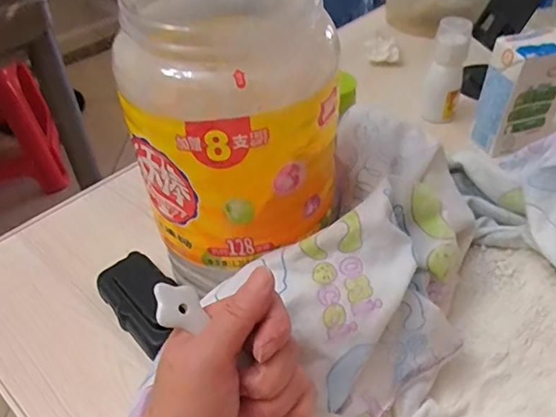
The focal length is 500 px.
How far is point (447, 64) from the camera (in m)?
0.50
